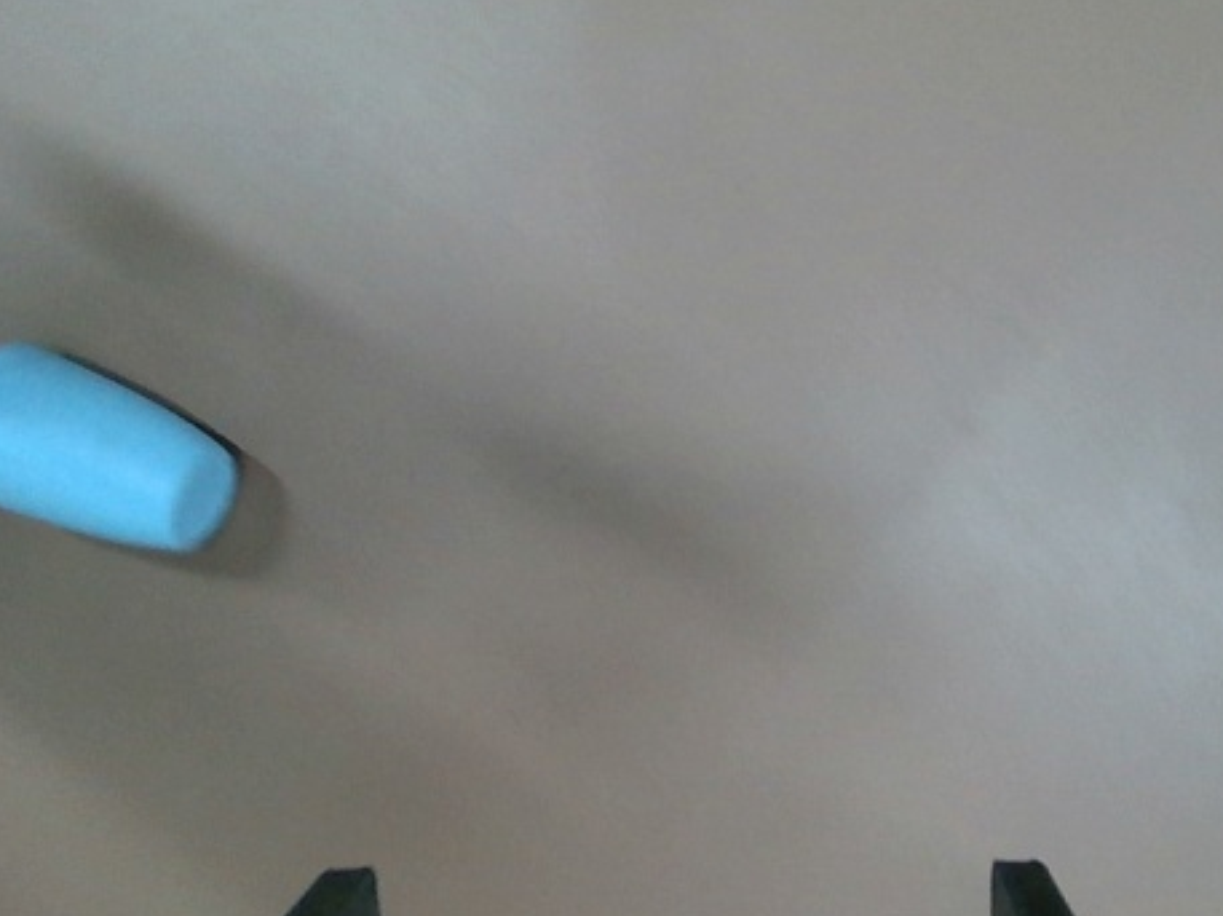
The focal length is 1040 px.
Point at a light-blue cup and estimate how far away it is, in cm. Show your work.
Pixel: (38, 437)
Endpoints: (59, 524), (107, 379)
Apparent size = √((107 - 59)² + (524 - 379)²) = 153 px
Physical size ≈ 7.1 cm
Depth = focal length · physical size / apparent size = 1040 · 7.1 / 153 = 48.3 cm
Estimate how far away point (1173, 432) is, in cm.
46.5
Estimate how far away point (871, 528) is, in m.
0.482
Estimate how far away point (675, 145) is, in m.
0.488
